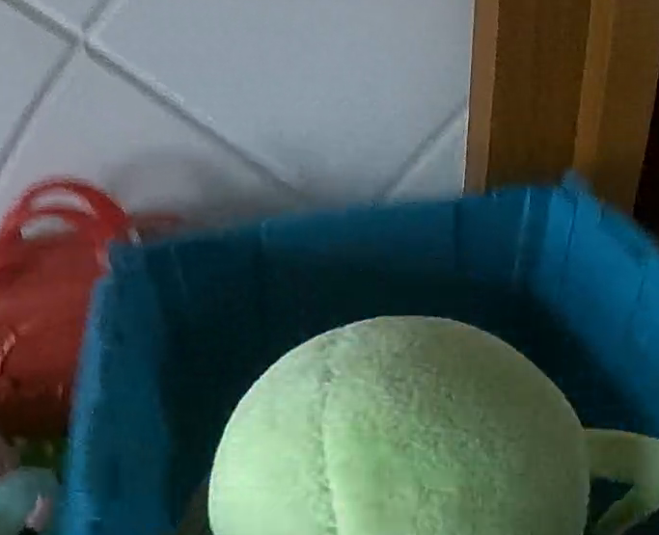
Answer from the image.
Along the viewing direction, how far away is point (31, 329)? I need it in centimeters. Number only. 54.9
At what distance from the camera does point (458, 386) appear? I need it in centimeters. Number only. 8.9
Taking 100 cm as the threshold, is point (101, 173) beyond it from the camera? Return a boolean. false
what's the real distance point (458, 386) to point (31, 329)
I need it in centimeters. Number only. 56.5
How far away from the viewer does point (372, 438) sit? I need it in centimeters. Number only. 8.3
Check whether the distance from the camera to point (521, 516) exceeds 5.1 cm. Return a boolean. true
